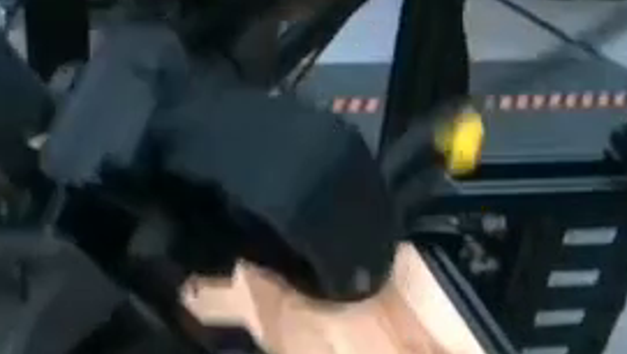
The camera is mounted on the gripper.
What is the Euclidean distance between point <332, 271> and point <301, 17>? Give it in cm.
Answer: 7.1 cm
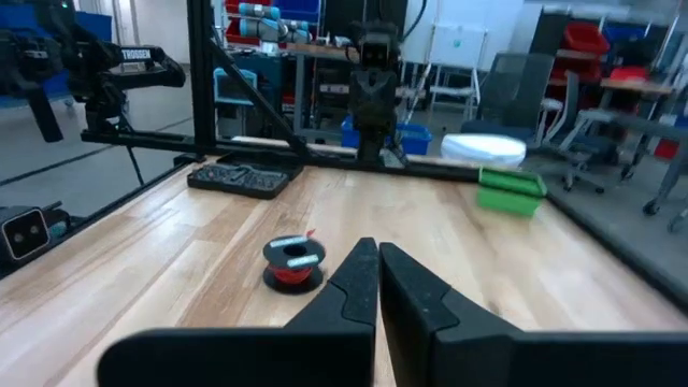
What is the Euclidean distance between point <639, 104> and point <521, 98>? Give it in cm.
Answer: 158.7 cm
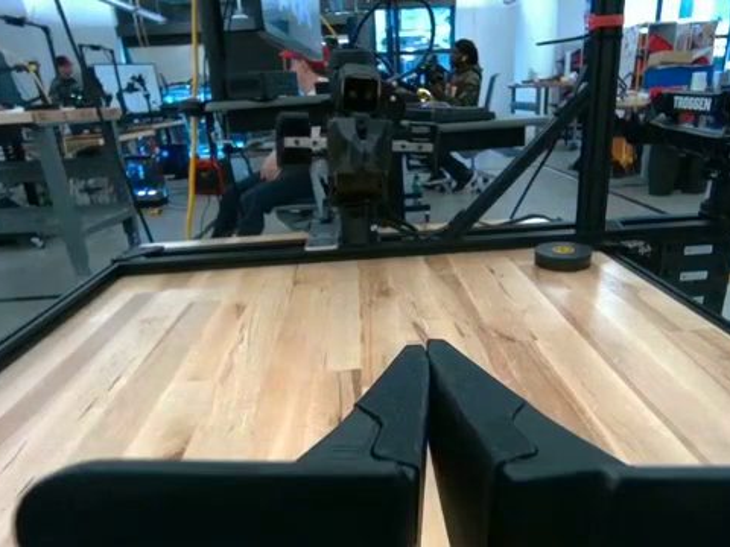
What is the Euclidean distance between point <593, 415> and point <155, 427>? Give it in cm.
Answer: 36.5 cm
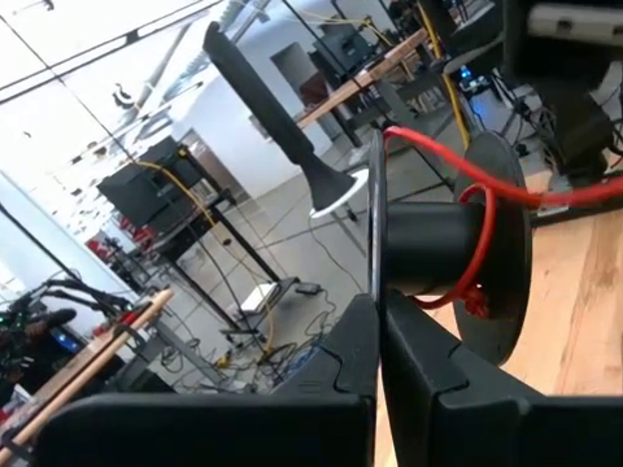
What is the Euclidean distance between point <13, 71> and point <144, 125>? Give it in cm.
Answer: 139.0 cm
